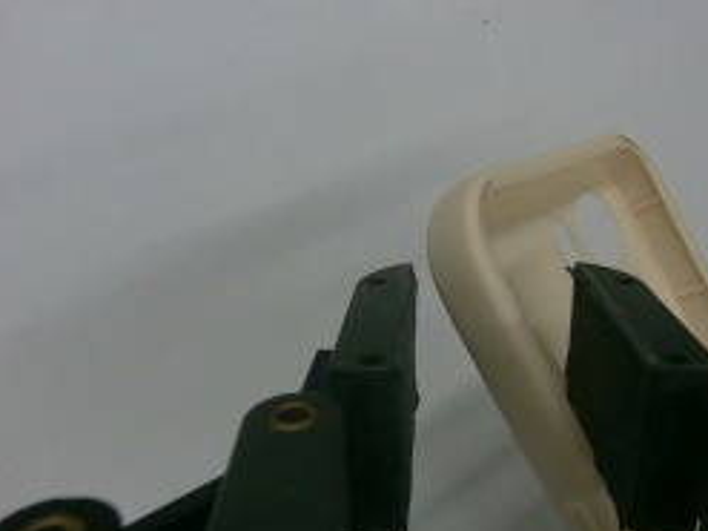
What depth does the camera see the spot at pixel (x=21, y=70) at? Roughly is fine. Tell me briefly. Estimated at 23 cm.
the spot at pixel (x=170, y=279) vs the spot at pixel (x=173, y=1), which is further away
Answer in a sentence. The spot at pixel (x=173, y=1) is the more distant one.
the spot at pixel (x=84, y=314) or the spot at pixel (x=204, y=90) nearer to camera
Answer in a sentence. I'd say the spot at pixel (x=84, y=314).
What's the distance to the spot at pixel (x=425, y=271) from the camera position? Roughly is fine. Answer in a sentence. The camera is 22 cm from the spot at pixel (x=425, y=271).
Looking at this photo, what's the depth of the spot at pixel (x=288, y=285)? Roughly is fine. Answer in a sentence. I'd estimate 21 cm.
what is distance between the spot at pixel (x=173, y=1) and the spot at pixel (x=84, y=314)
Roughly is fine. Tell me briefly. About 14 cm.
